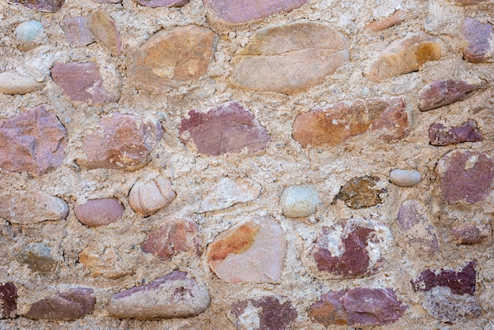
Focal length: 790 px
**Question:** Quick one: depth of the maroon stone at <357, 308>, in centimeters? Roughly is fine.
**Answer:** Estimated at 156 centimeters.

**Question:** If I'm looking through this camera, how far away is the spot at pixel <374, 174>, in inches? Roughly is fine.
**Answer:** About 62 inches.

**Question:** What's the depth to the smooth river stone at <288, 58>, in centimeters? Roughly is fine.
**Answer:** The depth is 159 centimeters.

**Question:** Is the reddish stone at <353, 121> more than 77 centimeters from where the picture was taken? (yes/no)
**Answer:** Yes.

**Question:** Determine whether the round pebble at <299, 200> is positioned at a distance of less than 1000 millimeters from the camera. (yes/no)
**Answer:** No.

